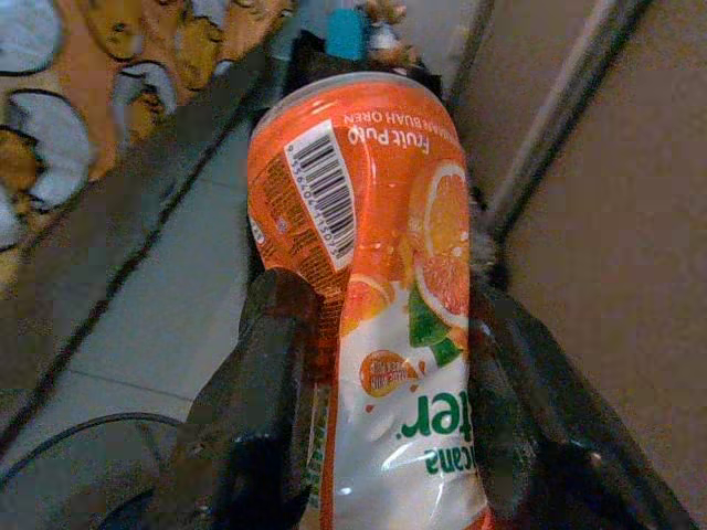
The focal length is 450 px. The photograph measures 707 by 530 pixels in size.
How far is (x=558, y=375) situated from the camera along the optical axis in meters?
0.068

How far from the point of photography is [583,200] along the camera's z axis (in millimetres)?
537

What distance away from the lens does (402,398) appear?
7.6 centimetres

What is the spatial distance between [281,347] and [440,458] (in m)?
0.032

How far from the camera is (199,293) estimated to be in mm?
865

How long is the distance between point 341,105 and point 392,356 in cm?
4.8

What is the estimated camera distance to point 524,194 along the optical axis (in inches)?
27.83

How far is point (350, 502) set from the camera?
73 millimetres

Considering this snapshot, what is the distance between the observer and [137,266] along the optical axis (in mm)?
881

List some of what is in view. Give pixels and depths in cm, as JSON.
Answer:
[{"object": "orange fruit drink can", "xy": [370, 220], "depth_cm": 8.1}]

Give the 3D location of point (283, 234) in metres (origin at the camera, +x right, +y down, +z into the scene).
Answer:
(-0.015, -0.005, 0.093)

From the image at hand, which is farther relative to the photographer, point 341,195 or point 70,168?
point 70,168

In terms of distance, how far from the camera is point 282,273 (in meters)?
0.087

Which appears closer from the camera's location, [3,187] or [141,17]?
[3,187]

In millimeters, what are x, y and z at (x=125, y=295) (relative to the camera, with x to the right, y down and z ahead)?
(-431, 67, 841)

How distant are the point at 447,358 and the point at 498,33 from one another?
1013mm

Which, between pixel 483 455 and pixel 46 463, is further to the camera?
pixel 46 463

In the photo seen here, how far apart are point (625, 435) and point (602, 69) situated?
618 mm
